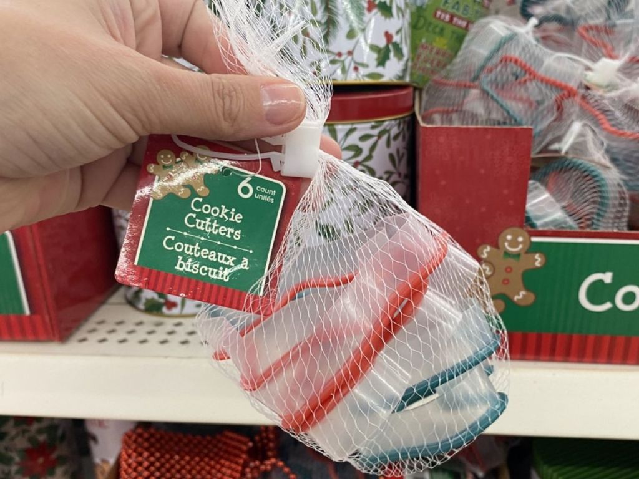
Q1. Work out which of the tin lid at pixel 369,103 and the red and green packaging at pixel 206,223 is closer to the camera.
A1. The red and green packaging.

